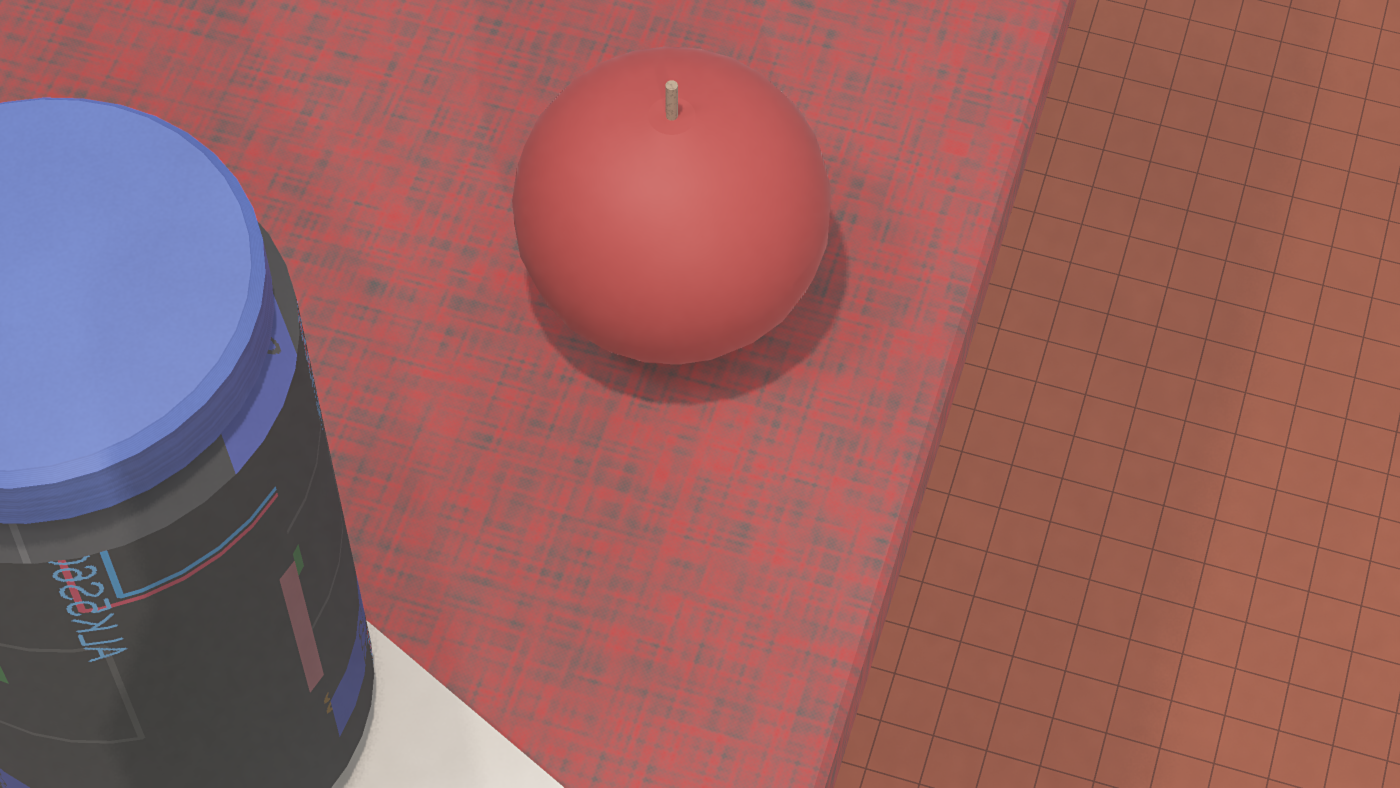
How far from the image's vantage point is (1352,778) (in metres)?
1.22

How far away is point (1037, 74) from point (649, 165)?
134mm

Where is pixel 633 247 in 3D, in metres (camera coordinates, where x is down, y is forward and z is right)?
(-0.030, 0.551, -0.014)

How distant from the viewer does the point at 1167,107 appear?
1426mm

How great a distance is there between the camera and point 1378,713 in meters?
1.24

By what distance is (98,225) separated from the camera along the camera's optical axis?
428mm

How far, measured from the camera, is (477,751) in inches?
21.56

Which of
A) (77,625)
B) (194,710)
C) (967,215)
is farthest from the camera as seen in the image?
(967,215)

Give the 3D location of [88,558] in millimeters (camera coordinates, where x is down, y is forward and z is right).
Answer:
(26, 420, -96)

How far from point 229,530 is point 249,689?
0.173ft

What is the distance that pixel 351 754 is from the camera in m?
0.54

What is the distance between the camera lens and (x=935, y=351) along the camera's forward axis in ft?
1.97

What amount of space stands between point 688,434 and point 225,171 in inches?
6.97

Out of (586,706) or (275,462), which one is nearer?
(275,462)

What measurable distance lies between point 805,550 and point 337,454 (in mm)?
105

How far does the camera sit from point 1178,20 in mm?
1458

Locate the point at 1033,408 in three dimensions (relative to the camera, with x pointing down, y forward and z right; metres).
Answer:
(0.007, 1.326, 0.165)

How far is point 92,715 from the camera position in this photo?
0.47 metres

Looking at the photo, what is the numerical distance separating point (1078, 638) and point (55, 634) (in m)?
0.87

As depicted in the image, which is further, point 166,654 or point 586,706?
point 586,706

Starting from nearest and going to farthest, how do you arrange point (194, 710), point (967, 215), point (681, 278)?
1. point (194, 710)
2. point (681, 278)
3. point (967, 215)

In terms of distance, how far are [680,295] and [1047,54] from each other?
0.468ft

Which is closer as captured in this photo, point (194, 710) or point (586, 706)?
point (194, 710)
